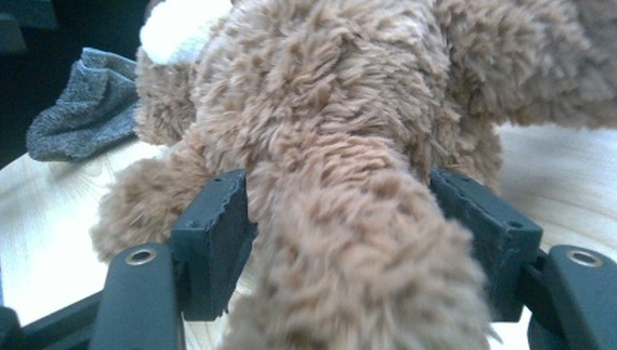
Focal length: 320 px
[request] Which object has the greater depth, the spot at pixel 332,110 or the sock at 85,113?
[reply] The sock at 85,113 is more distant.
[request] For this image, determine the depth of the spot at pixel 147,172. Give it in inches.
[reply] Looks like 4.5 inches.
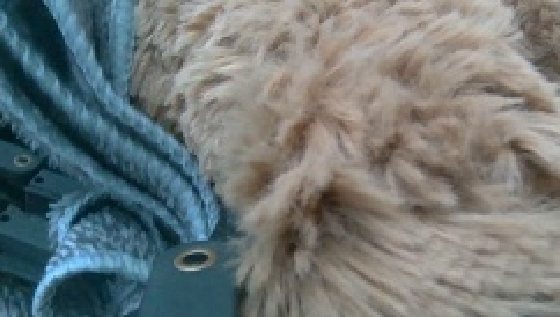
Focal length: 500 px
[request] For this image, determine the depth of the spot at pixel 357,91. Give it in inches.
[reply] Looks like 3.0 inches.
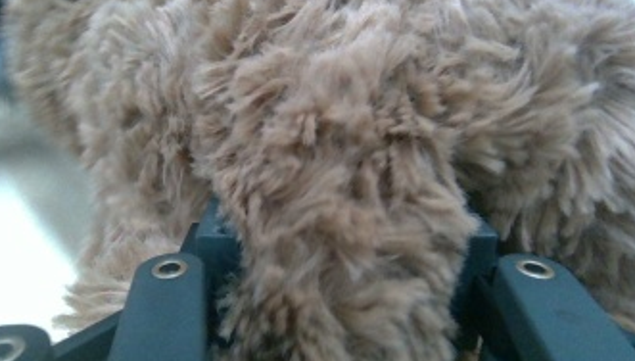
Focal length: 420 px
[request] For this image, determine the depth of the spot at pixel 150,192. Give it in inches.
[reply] Looks like 3.8 inches.
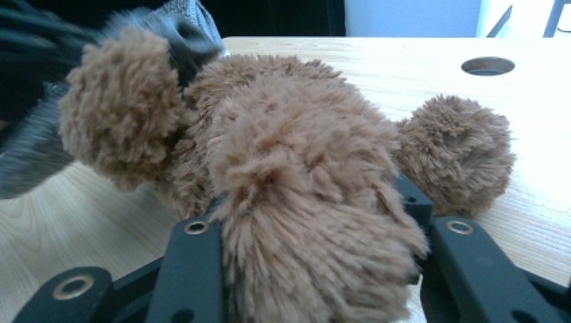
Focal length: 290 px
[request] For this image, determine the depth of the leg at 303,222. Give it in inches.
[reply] Looks like 2.7 inches.
